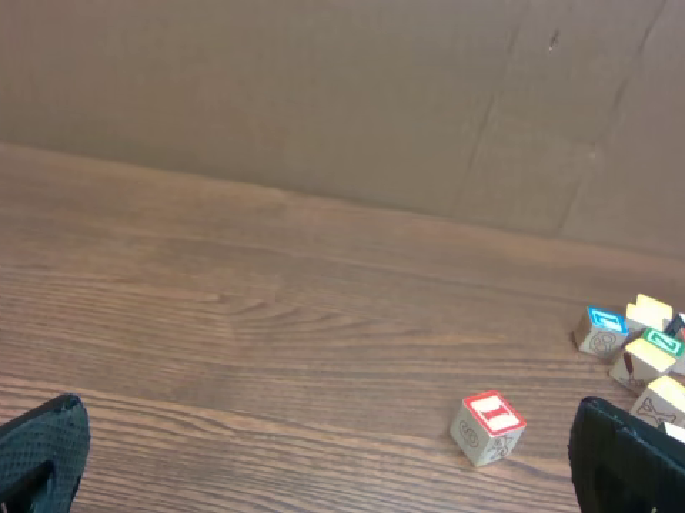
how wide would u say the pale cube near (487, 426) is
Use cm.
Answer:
4.1 centimetres
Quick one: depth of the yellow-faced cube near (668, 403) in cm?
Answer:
32.4 centimetres
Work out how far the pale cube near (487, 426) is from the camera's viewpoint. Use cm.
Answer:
27.9 centimetres
